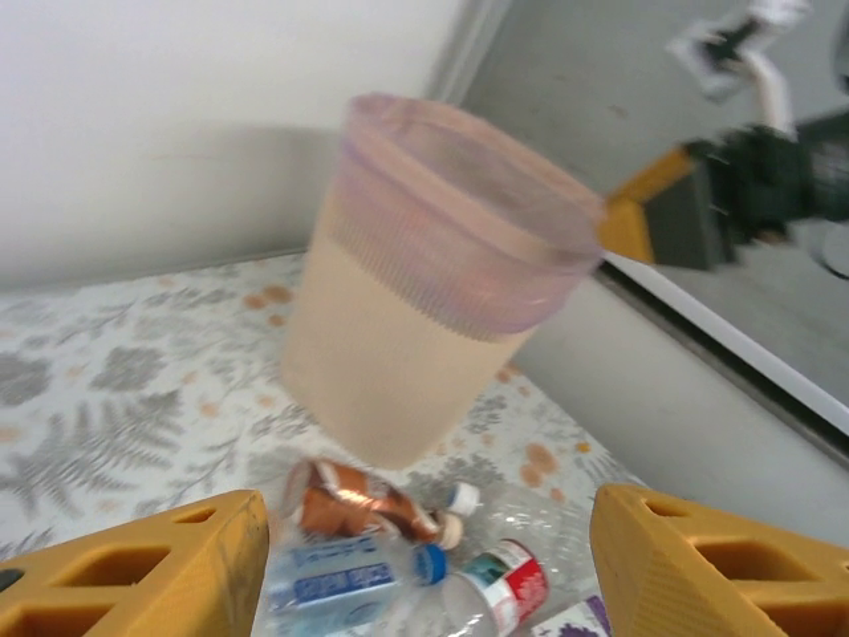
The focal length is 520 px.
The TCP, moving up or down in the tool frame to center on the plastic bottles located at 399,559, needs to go 29.5 centimetres down.
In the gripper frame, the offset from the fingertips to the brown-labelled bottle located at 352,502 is 6.0 centimetres left, 24.9 centimetres down and 25.4 centimetres forward.
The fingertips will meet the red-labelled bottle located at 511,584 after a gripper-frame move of 7.0 centimetres right, 30.2 centimetres down and 21.8 centimetres forward.
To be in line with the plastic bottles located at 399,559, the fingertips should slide 2.0 centimetres left.
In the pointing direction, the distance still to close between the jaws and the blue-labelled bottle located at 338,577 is 18.7 centimetres.
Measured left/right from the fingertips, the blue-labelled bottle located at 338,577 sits 6.1 centimetres left.
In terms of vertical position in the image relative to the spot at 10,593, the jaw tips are further up.
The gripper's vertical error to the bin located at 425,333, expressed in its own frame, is 12.4 centimetres down.
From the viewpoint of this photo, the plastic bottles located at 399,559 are 43.3 centimetres away.
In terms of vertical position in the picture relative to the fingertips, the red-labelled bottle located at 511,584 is further down.
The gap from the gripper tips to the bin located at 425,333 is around 33.8 centimetres.
